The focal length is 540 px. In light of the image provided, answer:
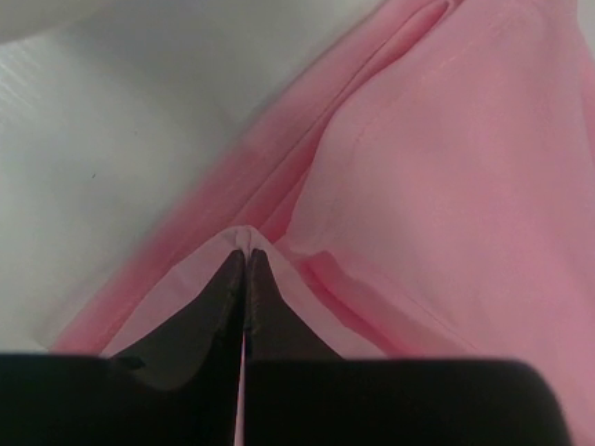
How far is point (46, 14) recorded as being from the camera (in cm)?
14.2

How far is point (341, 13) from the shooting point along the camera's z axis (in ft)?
0.545

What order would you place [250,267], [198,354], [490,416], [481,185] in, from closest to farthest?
[490,416] → [198,354] → [250,267] → [481,185]

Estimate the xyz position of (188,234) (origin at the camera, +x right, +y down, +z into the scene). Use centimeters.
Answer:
(-3.7, 0.4, 18.1)

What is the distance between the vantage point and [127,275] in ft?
0.593

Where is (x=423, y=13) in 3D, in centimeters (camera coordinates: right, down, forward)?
(4.0, -6.7, 17.1)

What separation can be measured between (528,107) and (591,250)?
0.256 feet

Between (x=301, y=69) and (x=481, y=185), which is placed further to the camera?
(x=481, y=185)

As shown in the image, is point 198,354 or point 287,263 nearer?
point 198,354

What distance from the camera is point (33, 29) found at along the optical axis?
14.2cm

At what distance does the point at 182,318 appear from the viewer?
9.6cm

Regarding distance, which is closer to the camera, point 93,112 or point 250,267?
point 250,267

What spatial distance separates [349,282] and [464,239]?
4.8cm

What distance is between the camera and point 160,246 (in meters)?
0.180

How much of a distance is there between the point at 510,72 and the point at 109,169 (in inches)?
5.48

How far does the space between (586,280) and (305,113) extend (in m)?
0.153

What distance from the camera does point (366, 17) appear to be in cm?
16.9

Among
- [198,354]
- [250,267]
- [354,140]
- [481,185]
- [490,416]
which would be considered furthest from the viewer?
[481,185]

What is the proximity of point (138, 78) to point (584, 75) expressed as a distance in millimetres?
158

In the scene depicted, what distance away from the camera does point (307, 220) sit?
18.9cm

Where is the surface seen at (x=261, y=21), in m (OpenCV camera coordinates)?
(-0.011, -0.060, 0.160)

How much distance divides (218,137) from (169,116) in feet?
0.056

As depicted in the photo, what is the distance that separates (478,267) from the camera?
0.222 m
